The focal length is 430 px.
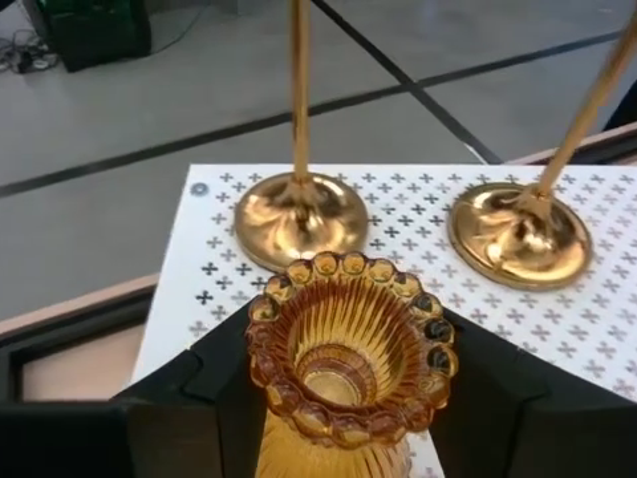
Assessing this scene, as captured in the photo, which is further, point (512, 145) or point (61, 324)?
point (512, 145)

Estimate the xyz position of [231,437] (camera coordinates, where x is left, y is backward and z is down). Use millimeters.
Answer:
(14, -66, 31)

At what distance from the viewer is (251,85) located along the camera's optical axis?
2.27m

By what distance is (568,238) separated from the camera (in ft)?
0.71

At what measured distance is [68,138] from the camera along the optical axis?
1.94m

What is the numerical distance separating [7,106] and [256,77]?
126.7cm

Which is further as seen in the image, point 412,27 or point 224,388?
point 412,27

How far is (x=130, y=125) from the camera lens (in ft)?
6.61

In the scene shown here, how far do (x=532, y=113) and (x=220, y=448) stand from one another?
7.879ft

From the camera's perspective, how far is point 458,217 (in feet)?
0.76

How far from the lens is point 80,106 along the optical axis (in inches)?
82.81

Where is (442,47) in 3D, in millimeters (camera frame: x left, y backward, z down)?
(-724, -2540, -1122)

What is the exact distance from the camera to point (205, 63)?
240.7 cm

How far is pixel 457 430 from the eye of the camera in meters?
0.08

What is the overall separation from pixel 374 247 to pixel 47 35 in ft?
8.85

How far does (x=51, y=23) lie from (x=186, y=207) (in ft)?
8.40

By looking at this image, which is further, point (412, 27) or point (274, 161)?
point (412, 27)
